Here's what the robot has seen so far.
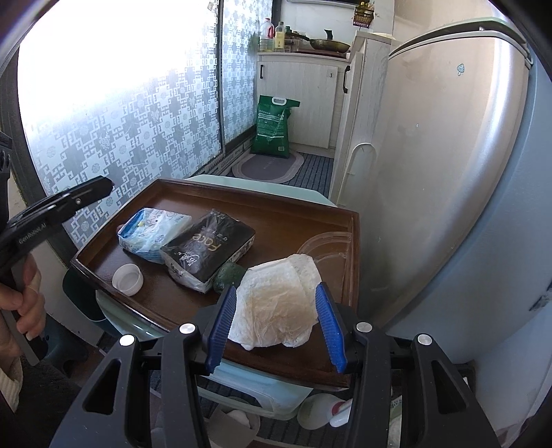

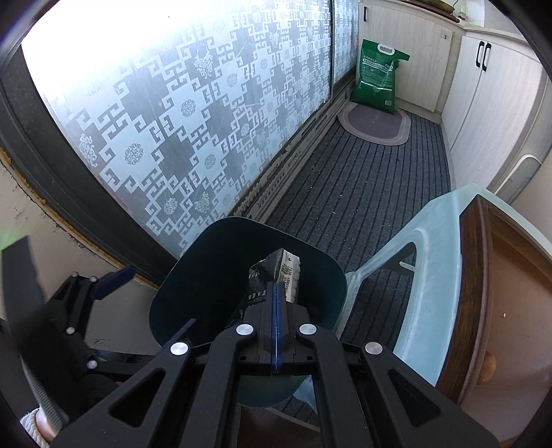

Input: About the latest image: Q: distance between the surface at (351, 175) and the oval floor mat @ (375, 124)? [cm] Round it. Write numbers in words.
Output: forty-three centimetres
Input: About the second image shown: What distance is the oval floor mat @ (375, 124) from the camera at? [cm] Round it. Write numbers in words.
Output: eighty-eight centimetres
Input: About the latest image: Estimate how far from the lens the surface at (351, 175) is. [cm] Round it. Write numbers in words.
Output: seventy-one centimetres
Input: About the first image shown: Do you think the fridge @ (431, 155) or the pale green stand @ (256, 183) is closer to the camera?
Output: the fridge
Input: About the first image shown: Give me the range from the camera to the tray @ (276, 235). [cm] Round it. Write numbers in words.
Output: twenty-one centimetres
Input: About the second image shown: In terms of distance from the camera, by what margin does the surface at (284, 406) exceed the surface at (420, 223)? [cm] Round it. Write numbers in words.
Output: eighteen centimetres
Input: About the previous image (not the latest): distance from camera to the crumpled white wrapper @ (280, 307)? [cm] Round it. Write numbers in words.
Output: twelve centimetres
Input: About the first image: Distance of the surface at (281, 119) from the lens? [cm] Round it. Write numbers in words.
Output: one hundred twenty-four centimetres
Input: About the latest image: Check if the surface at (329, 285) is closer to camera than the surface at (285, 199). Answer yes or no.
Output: yes
